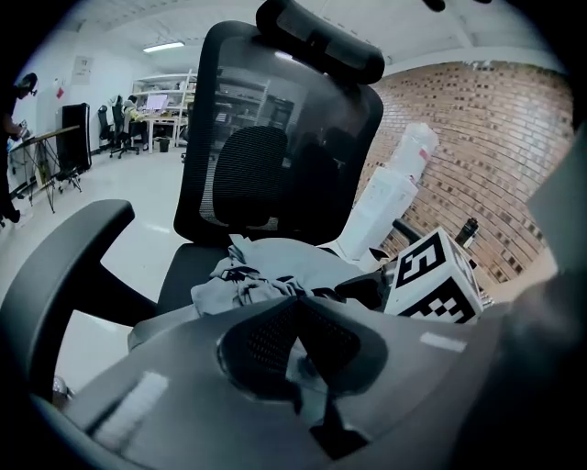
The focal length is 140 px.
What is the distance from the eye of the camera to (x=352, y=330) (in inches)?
2.06

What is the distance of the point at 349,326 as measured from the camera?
0.057m

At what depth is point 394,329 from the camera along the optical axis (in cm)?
4.6

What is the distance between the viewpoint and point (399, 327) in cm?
4.6

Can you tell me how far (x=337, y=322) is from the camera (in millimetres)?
62

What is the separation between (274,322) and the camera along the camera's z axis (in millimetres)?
71

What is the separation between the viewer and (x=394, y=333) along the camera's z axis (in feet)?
0.141

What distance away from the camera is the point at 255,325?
58 millimetres
